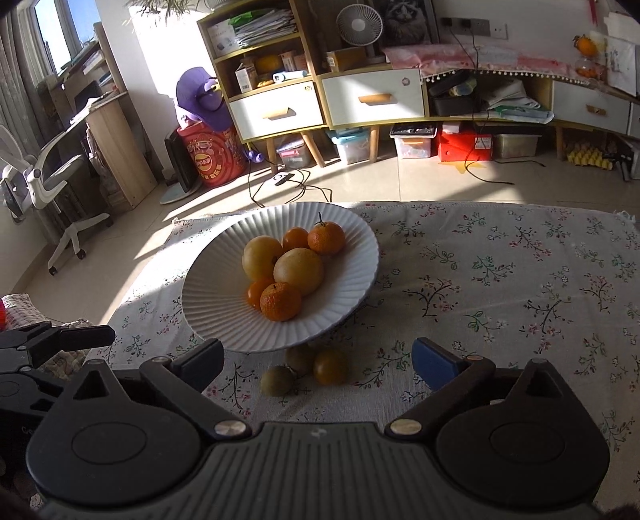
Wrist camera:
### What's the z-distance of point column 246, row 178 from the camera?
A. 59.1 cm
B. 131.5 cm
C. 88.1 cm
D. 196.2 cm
B

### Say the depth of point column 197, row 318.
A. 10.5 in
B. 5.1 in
A

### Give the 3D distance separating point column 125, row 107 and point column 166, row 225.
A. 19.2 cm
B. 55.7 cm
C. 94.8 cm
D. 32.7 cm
C

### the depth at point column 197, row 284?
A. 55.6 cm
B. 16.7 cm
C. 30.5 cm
C

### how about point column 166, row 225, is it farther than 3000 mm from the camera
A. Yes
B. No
B

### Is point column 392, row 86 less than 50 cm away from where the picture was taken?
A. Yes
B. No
B

